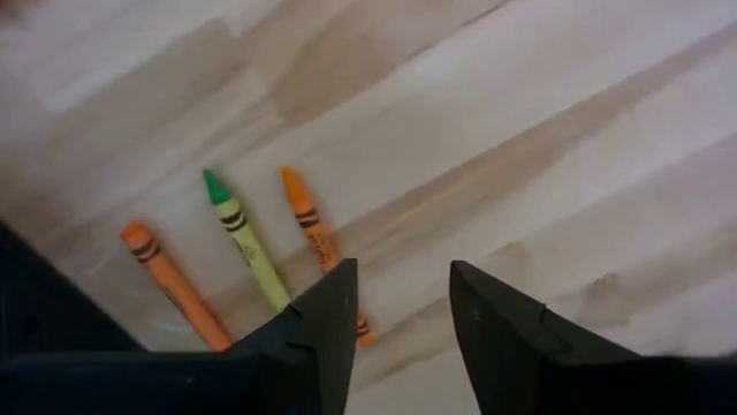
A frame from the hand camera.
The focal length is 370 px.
> Which side of the frame, left or right, holds the green-tipped yellow crayon @ column 232, row 214?
left
> If you push the green-tipped yellow crayon @ column 232, row 214 sideways from its right side, as seen from the camera, does it move away from the gripper or toward the gripper?
away from the gripper
> Suppose someone nudged the orange crayon @ column 136, row 235 closer to the gripper. In the camera's view, would it shift right or left?
right
> Which side of the orange crayon @ column 136, row 235 would you tap to send it away from the middle of the picture, left or right?
right
